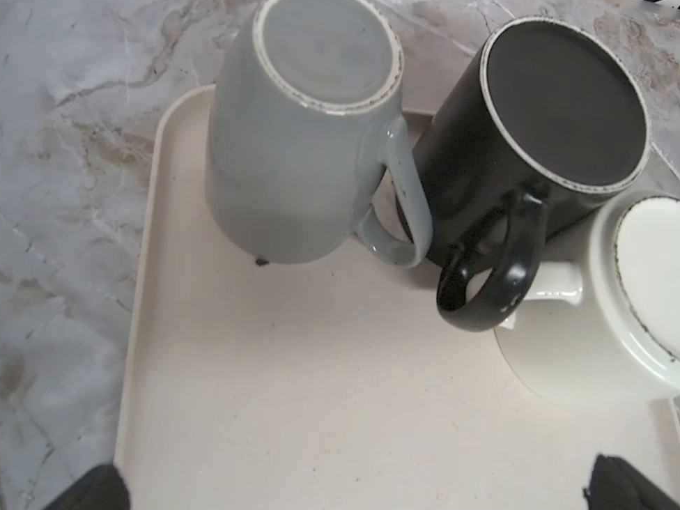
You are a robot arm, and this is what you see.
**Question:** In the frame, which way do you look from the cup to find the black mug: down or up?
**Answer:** Up.

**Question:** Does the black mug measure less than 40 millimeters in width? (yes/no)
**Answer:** No.

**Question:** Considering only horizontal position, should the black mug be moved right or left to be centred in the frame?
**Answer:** Left.

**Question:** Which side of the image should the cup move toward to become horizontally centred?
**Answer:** Left.

